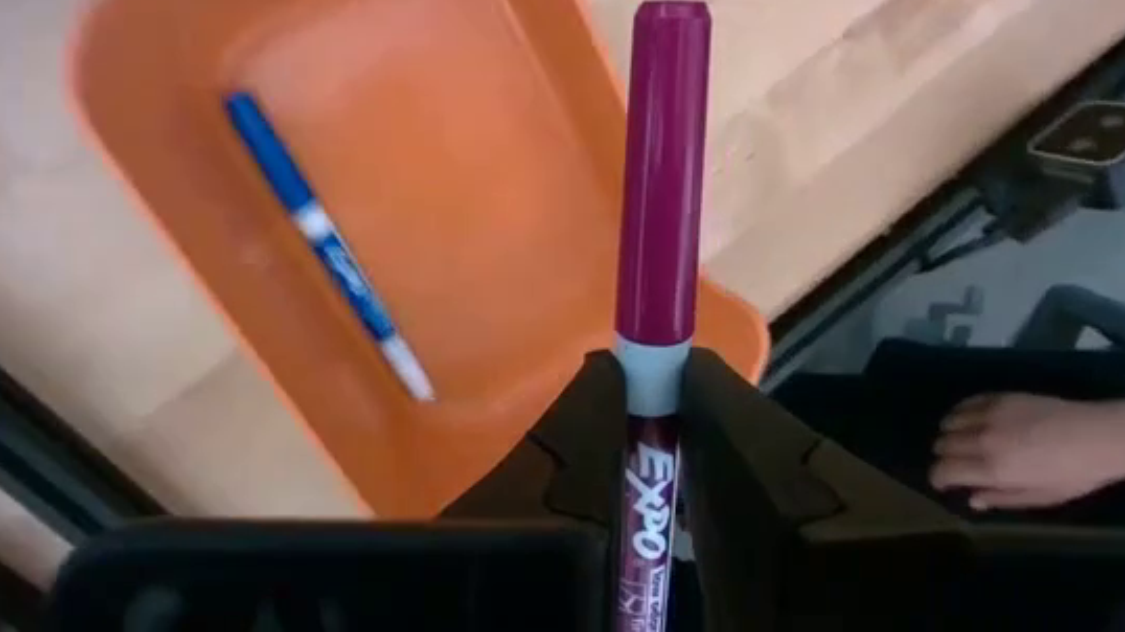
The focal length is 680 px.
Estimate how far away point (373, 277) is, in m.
0.275
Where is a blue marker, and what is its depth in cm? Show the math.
Location: (272, 158)
Edges: (232, 95), (426, 400)
Apparent size = √((426 − 232)² + (400 − 95)²) = 361 px
Actual size ≈ 14.1 cm
Distance = focal length × actual size ÷ apparent size = 680 × 14.1 ÷ 361 = 26.6 cm
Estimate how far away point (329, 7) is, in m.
0.246
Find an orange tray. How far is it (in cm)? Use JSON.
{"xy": [364, 1], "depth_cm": 25.0}
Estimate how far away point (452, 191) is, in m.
0.276
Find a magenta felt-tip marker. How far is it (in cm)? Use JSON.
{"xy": [672, 24], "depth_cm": 8.4}
